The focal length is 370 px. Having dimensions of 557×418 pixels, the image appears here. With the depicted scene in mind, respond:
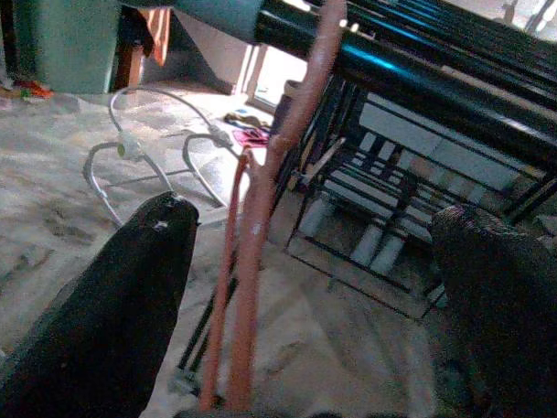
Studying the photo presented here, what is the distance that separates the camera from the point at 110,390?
0.063 metres

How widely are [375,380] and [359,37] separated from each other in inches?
39.13

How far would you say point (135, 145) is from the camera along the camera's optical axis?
1.015 meters

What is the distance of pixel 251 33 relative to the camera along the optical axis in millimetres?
157

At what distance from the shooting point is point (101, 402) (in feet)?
0.203

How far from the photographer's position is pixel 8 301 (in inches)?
32.89

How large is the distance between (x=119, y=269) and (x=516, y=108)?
0.503ft

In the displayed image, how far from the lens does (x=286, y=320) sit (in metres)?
1.032

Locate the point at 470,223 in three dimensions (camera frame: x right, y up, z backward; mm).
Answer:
(46, -3, -86)

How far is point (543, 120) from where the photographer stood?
141mm

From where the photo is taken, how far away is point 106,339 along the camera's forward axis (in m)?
0.061

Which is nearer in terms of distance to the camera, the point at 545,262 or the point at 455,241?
the point at 545,262

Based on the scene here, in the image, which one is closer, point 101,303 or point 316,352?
point 101,303

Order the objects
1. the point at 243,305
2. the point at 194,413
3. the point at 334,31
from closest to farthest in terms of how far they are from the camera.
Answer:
1. the point at 194,413
2. the point at 243,305
3. the point at 334,31

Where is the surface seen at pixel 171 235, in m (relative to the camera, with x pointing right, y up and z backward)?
(-0.024, -0.006, -0.082)

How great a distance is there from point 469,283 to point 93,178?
48.72 inches

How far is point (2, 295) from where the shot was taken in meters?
0.839

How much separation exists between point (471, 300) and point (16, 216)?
1191 millimetres

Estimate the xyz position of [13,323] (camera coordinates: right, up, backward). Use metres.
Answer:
(-0.574, -0.247, -0.804)

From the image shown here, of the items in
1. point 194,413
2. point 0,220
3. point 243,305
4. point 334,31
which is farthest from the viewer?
point 0,220

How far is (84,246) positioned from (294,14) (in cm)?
102.3

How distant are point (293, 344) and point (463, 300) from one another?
0.949 m
